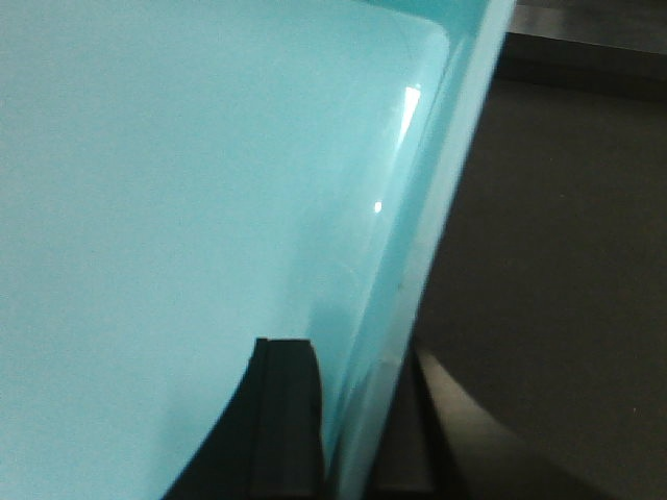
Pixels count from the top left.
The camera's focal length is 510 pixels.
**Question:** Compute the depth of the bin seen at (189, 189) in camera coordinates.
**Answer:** Roughly 17.5 centimeters.

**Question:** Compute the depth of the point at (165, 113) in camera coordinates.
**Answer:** Roughly 18.4 centimeters.

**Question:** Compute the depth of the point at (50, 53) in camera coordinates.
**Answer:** Roughly 19.4 centimeters.

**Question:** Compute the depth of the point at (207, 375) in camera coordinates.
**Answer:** Roughly 16.5 centimeters.

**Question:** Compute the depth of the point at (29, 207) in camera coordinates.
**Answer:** Roughly 18.2 centimeters.

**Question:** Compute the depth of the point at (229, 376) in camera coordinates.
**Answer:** Roughly 16.5 centimeters.

